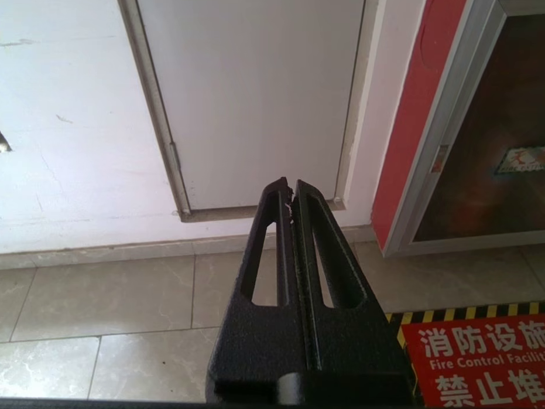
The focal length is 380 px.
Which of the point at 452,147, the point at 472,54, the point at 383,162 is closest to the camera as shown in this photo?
the point at 472,54

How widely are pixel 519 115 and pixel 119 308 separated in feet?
4.279

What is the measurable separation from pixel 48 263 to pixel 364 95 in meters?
1.287

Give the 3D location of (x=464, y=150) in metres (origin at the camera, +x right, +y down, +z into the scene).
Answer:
(0.464, -0.132, 0.939)

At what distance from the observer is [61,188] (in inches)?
46.22

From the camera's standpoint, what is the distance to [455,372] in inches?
45.27

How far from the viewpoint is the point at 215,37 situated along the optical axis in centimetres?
90.1

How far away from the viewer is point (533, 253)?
1.407 meters

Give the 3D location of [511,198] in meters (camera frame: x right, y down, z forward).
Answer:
(0.673, -0.016, 1.096)

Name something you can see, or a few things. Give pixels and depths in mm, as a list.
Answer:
- tiled floor (57, 298): 1348 mm

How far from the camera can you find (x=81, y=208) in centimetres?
124.7

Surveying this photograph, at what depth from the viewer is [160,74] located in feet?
3.142

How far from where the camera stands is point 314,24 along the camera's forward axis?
2.961 feet

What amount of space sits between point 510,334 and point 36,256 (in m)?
1.668

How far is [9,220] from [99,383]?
0.628 metres

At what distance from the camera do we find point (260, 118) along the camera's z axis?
1.078 metres

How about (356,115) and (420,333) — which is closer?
(356,115)

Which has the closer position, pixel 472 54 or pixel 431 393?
pixel 472 54
